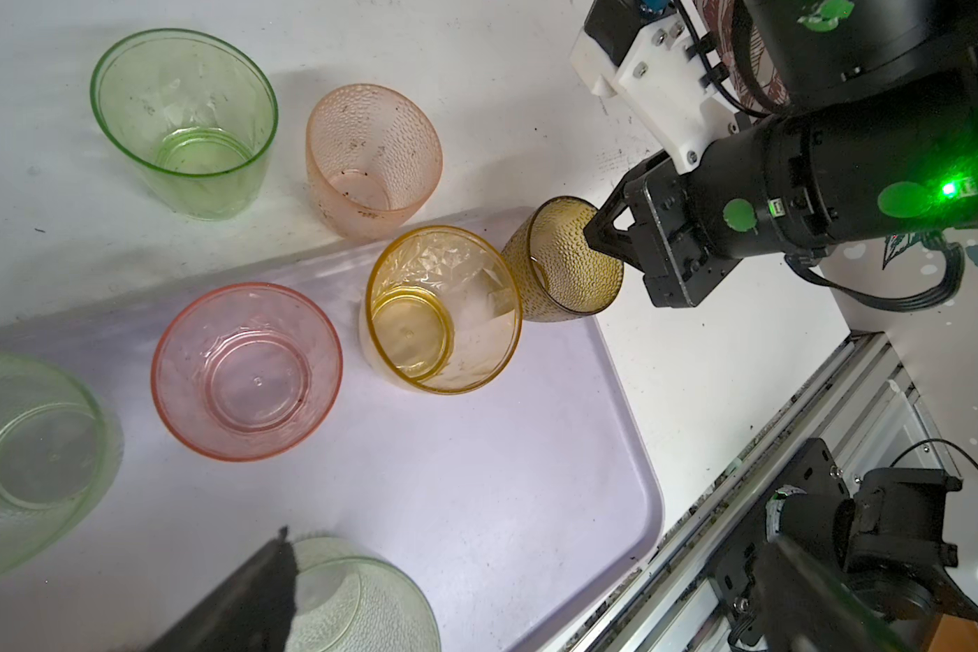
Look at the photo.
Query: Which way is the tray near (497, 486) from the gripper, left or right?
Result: Left
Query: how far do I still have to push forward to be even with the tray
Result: About 6.9 in
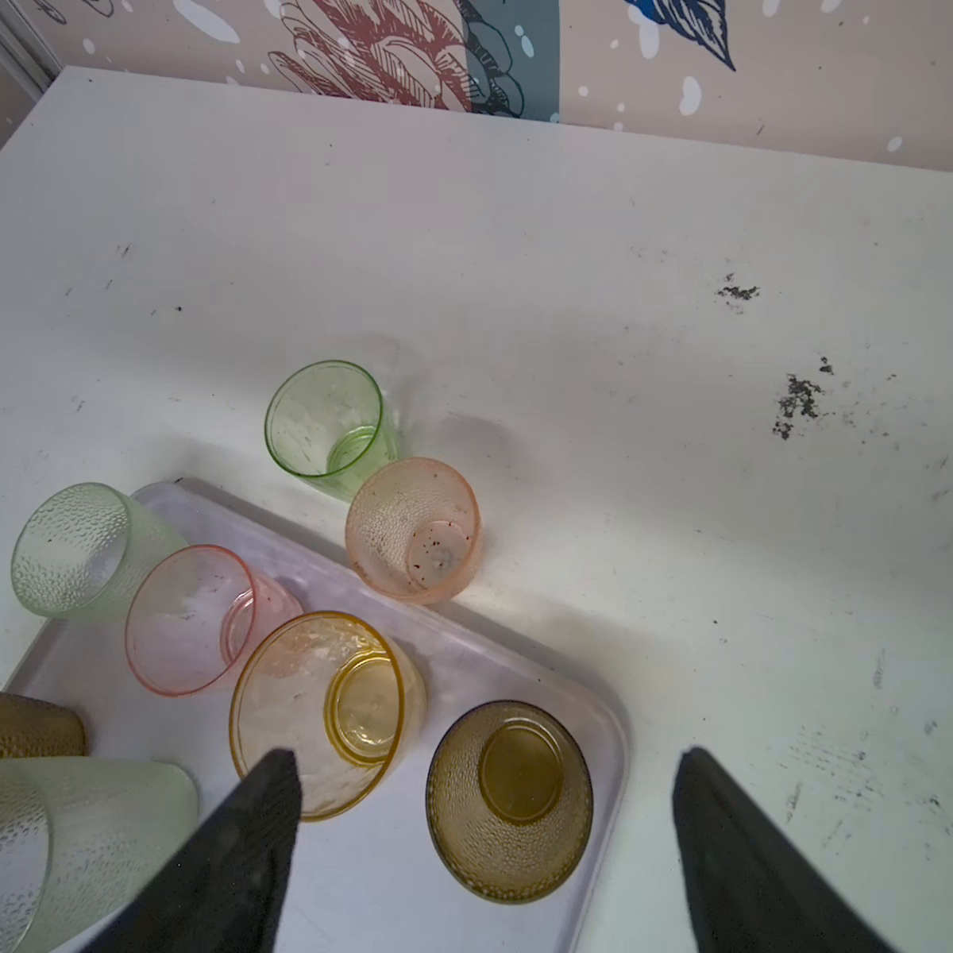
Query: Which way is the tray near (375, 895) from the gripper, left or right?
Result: Left
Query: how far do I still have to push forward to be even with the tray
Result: About 4.1 in
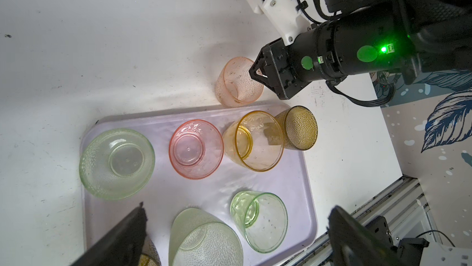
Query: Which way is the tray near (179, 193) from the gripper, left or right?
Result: Left
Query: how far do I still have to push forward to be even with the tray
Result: About 6.0 in
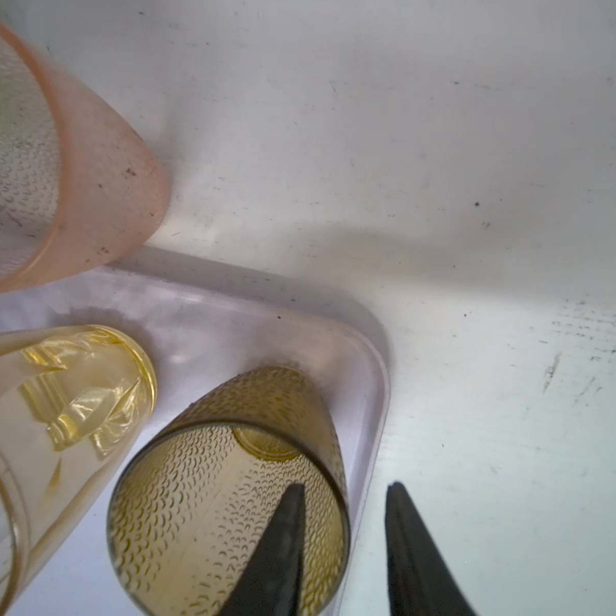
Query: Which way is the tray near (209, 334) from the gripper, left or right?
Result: Left
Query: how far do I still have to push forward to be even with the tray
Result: About 3.4 in
